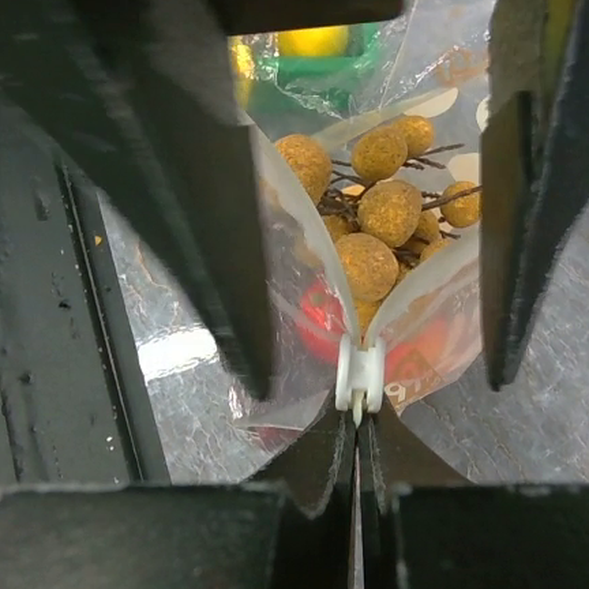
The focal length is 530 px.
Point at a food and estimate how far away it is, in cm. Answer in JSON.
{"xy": [390, 205], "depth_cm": 20.6}
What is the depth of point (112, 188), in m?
0.076
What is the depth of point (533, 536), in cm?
3.2
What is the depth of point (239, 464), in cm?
32.8
